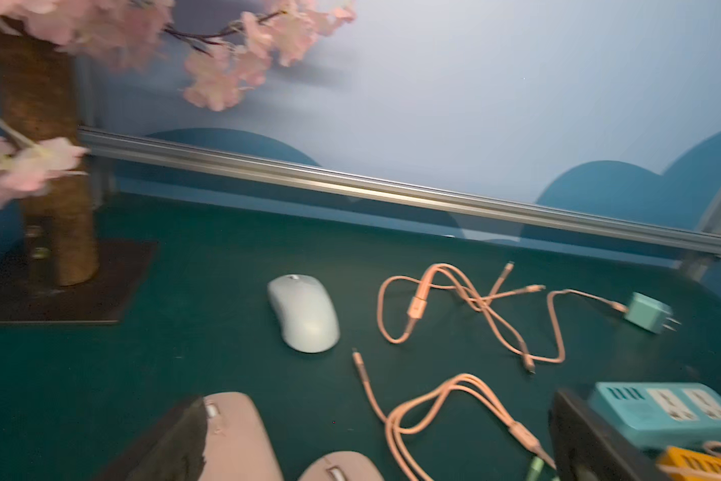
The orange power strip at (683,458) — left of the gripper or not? nope
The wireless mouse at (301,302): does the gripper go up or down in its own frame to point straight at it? down
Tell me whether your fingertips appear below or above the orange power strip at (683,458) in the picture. above
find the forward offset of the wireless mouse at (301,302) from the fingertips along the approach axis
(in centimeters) 21.1 centimeters
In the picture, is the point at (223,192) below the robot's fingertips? nope
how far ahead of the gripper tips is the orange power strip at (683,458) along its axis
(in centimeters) 10.2 centimeters
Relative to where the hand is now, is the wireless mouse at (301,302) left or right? left
